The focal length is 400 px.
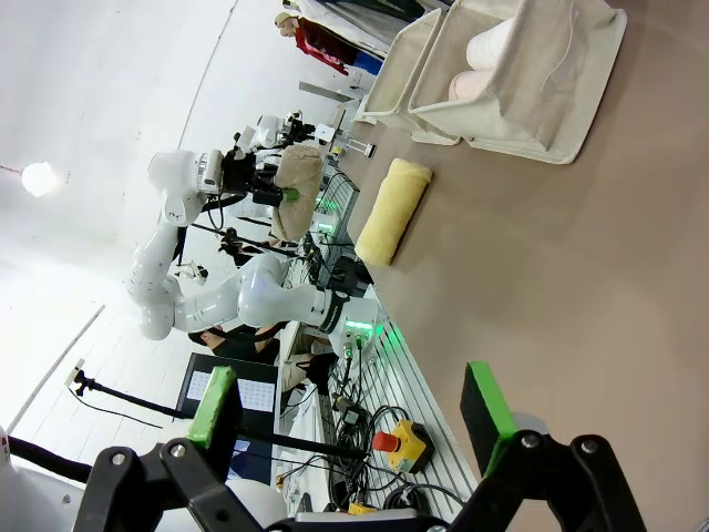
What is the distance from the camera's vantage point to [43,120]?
353.7cm

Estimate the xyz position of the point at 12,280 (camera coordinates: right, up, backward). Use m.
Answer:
(-3.747, -0.087, -3.251)

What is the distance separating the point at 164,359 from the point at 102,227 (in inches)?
76.30

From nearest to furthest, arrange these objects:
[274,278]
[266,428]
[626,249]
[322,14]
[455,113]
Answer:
[626,249]
[455,113]
[274,278]
[266,428]
[322,14]

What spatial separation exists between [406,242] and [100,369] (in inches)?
133.61

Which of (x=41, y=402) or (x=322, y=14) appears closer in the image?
(x=322, y=14)

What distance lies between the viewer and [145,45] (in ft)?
12.106

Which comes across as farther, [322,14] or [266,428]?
[322,14]

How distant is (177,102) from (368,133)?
2.964 meters

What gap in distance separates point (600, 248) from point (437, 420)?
51.0 centimetres

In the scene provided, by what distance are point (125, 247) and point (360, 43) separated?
151.50 inches

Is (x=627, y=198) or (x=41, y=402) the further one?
(x=41, y=402)

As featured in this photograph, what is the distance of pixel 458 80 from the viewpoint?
57.0cm

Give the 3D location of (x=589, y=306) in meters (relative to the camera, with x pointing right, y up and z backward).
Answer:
(0.209, -0.030, -0.315)

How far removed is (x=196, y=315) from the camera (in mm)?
1005

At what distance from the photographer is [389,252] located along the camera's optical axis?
778 mm

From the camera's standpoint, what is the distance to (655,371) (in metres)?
0.231

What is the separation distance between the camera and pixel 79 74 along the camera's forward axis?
3.533m

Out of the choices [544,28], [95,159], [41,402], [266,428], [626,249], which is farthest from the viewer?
[95,159]

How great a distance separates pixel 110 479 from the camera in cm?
8.0

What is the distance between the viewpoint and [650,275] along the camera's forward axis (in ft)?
0.850

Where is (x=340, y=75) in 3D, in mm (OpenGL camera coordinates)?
(-171, 2361, -4430)

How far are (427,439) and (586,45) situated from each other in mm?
701
